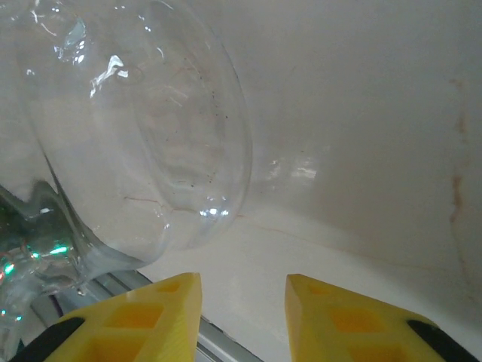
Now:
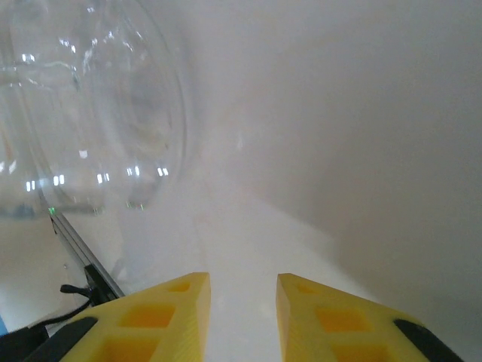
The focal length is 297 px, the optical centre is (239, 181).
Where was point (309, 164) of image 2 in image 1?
out of view
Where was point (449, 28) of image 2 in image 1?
out of view
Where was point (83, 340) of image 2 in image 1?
on the gripper
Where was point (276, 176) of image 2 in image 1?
out of view
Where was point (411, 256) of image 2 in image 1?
out of view
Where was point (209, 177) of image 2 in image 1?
out of view
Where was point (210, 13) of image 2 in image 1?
out of view
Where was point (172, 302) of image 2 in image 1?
on the gripper
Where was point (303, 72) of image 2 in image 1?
out of view
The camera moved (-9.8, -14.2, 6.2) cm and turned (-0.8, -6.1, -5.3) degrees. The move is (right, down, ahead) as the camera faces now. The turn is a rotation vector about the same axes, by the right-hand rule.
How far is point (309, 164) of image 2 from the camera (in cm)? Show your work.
In image 1: out of view, so can't triangulate
Depth by eye ≈ 9.4 cm
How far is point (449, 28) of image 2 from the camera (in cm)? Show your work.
In image 1: out of view, so can't triangulate
Depth by eye ≈ 5.9 cm
